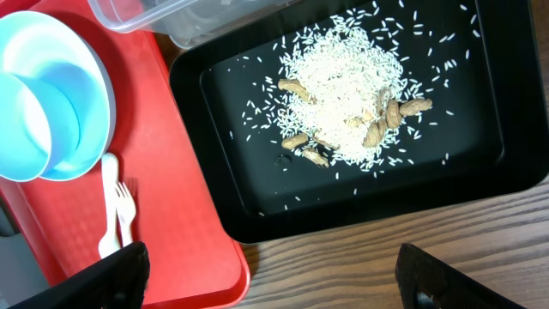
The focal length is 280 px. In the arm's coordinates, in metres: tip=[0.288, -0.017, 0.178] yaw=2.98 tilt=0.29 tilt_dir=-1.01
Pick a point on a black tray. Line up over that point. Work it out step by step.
Black tray: pixel (492, 136)
Going straight down, the gripper lands at: (309, 151)
Error right in the picture: about 0.154 m
Error up in the picture: about 0.020 m
Picture right, in the arm's axes = (cos(yaw), sin(yaw)) = (cos(2.98), sin(2.98)) = (-0.987, 0.161)
Picture up, in the arm's axes = (-sin(yaw), cos(yaw)) = (-0.161, -0.987)
Move = error right * picture right + error up * picture up = 0.154 * (-0.987, 0.161) + 0.020 * (-0.161, -0.987) = (-0.155, 0.005) m
Goal = tip + move = (0.288, -0.017) + (-0.155, 0.005) = (0.133, -0.012) m
Distance to move = sqrt((-0.155)^2 + 0.005^2) = 0.155 m
Already lined up (within 0.02 m)? 0.155 >= 0.02, so no
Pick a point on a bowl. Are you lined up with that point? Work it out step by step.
Bowl: pixel (65, 64)
Going straight down, the gripper lands at: (309, 151)
Error right in the picture: about -0.274 m
Error up in the picture: about 0.085 m
Picture right, in the arm's axes = (cos(yaw), sin(yaw)) = (cos(2.98), sin(2.98)) = (-0.987, 0.161)
Picture up, in the arm's axes = (-sin(yaw), cos(yaw)) = (-0.161, -0.987)
Move = error right * picture right + error up * picture up = -0.274 * (-0.987, 0.161) + 0.085 * (-0.161, -0.987) = (0.257, -0.128) m
Goal = tip + move = (0.288, -0.017) + (0.257, -0.128) = (0.545, -0.145) m
Distance to move = sqrt(0.257^2 + (-0.128)^2) = 0.287 m
Lined up (within 0.02 m)? 0.287 >= 0.02, so no
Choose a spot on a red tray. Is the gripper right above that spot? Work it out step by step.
Red tray: pixel (199, 279)
Going straight down, the gripper lands at: (309, 151)
Error right in the picture: about -0.127 m
Error up in the picture: about -0.167 m
Picture right, in the arm's axes = (cos(yaw), sin(yaw)) = (cos(2.98), sin(2.98)) = (-0.987, 0.161)
Picture up, in the arm's axes = (-sin(yaw), cos(yaw)) = (-0.161, -0.987)
Move = error right * picture right + error up * picture up = -0.127 * (-0.987, 0.161) + (-0.167) * (-0.161, -0.987) = (0.152, 0.144) m
Goal = tip + move = (0.288, -0.017) + (0.152, 0.144) = (0.440, 0.127) m
Distance to move = sqrt(0.152^2 + 0.144^2) = 0.209 m
Lined up (within 0.02 m)? 0.209 >= 0.02, so no
